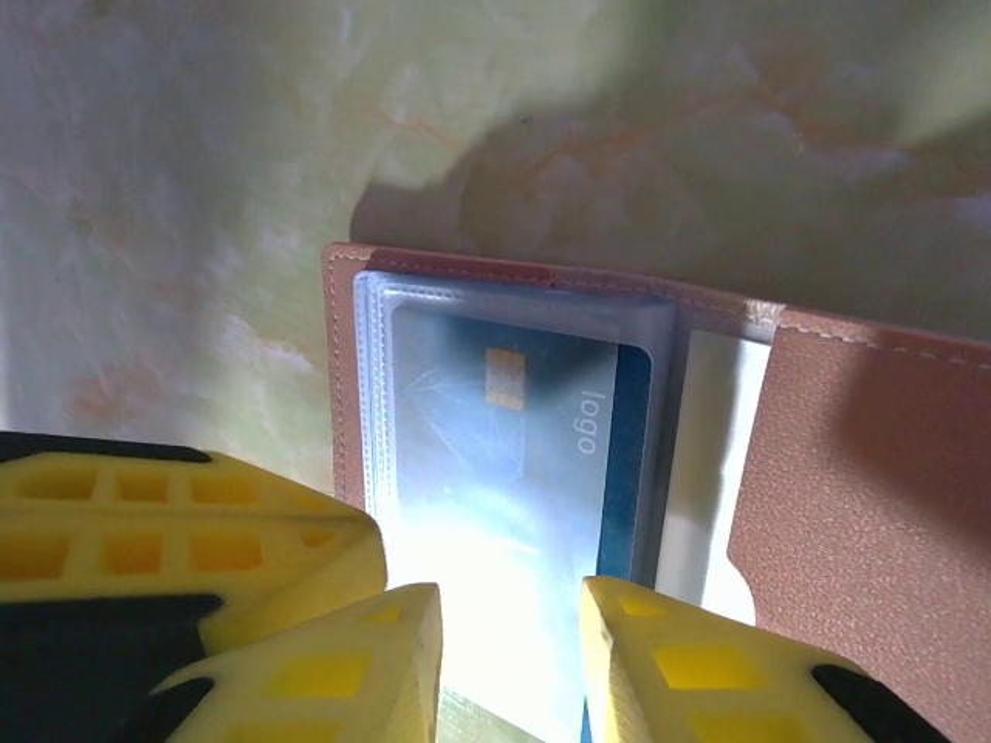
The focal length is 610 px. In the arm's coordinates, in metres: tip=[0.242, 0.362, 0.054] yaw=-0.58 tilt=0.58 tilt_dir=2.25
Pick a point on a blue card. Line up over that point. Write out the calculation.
Blue card: at (513, 418)
Spot straight below the gripper: (575, 539)
Error right in the image ≈ -0.012 m
Error up in the image ≈ 0.022 m
Image right, in the arm's axes = (cos(yaw), sin(yaw)) = (cos(-0.58), sin(-0.58)) = (0.836, -0.548)
Image up, in the arm's axes = (-sin(yaw), cos(yaw)) = (0.548, 0.836)
Move = error right · image right + error up · image up = -0.012 · (0.836, -0.548) + 0.022 · (0.548, 0.836) = (0.002, 0.025) m
Goal = tip + move = (0.242, 0.362) + (0.002, 0.025) = (0.244, 0.387) m
Distance to move = √(0.002² + 0.025²) = 0.025 m
Lined up before moving (within 0.02 m)? 0.025 ≥ 0.02, so no
